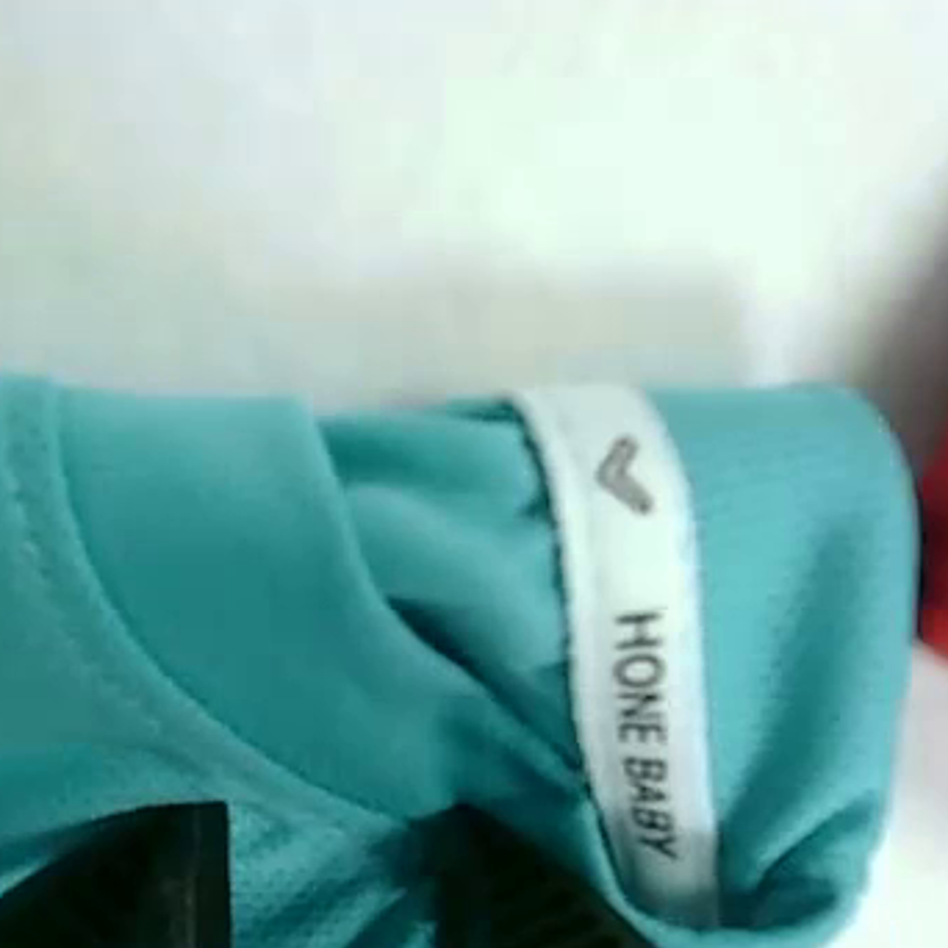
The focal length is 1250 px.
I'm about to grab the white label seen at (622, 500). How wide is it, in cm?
about 1.1 centimetres
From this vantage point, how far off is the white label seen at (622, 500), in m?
about 0.098 metres
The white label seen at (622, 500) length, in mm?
about 49 millimetres
